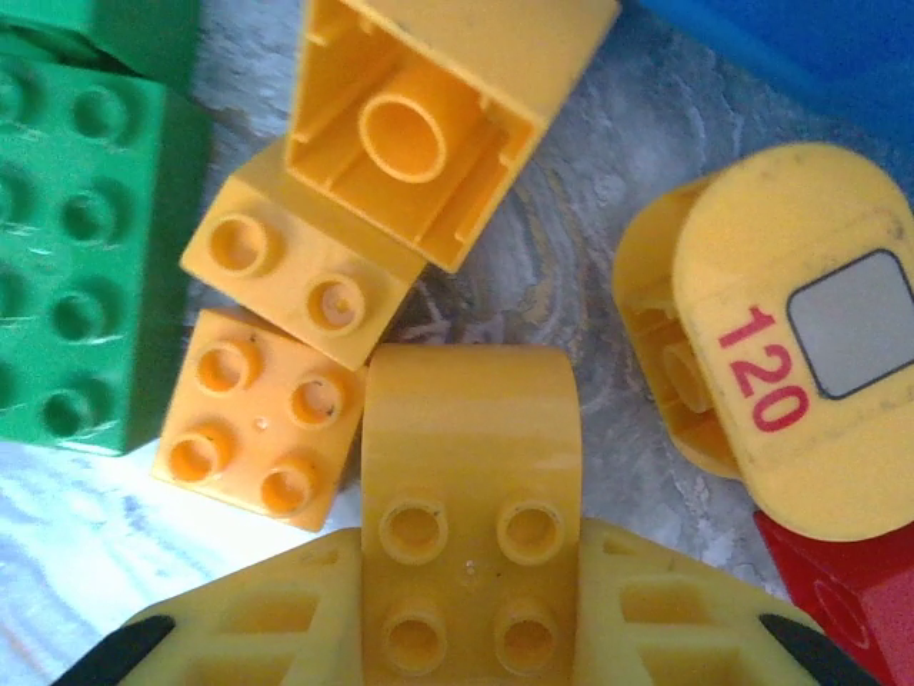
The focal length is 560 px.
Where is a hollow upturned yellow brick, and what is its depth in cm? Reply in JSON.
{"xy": [430, 116], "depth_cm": 7.1}
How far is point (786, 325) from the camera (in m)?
0.083
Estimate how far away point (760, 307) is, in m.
0.083
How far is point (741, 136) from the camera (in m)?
0.112
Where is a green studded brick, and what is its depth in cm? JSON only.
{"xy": [86, 243], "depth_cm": 8.9}
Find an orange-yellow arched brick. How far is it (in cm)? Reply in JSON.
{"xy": [470, 473], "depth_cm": 7.8}
